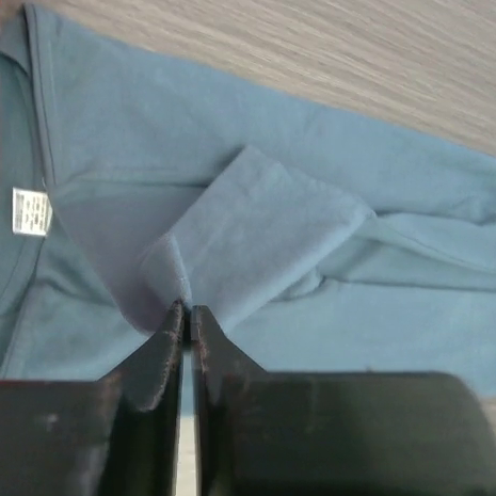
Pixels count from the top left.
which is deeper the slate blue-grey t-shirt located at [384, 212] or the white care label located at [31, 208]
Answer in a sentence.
The slate blue-grey t-shirt is further away.
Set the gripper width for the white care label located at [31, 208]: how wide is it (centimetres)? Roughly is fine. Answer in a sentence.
I'd put it at 2 cm.
